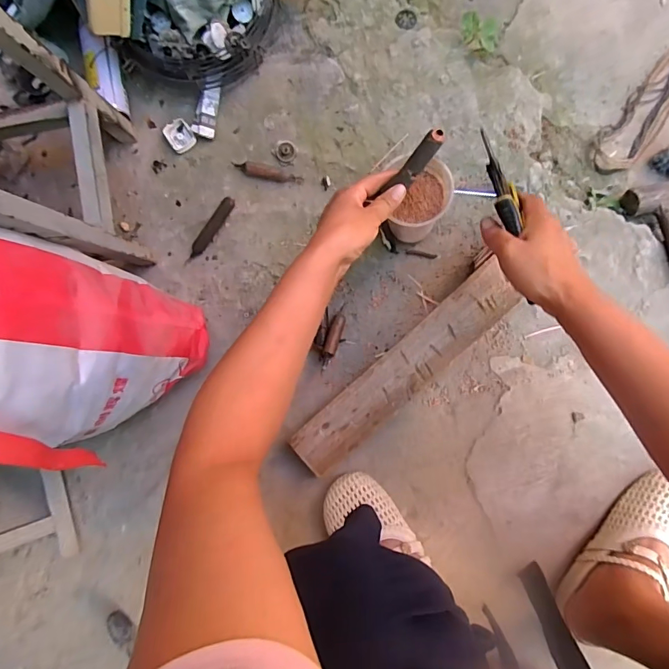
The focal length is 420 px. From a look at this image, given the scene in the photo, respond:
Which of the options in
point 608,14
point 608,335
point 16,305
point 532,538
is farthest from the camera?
point 608,14

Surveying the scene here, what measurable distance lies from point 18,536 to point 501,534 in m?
0.678

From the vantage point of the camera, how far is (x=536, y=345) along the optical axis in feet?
1.986

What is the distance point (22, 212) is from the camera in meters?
0.400

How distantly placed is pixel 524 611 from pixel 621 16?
0.880m

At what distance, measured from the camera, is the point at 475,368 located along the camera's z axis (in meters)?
0.614

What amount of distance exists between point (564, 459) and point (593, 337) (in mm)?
316

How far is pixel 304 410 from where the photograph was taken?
0.633 m

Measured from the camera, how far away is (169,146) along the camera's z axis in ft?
2.113

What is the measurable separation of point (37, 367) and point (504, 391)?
1.846 ft

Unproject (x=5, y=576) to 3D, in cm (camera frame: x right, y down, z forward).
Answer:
(-51.4, 37.8, 65.8)

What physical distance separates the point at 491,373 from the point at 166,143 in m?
0.597

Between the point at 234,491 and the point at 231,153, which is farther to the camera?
the point at 231,153

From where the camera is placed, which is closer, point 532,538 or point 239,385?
point 239,385

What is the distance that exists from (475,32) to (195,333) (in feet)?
1.937

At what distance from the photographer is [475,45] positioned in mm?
624

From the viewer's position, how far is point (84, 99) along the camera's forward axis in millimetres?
534

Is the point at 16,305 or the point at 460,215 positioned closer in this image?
the point at 16,305

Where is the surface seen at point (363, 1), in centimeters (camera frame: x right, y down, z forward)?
(4.4, -50.7, 64.3)

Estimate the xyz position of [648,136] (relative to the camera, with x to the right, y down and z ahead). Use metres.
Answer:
(0.469, -0.295, 0.630)

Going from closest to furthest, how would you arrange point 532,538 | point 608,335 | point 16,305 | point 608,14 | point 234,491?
1. point 234,491
2. point 608,335
3. point 16,305
4. point 532,538
5. point 608,14

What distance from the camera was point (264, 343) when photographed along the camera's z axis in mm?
357

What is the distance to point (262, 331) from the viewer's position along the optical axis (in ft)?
1.189
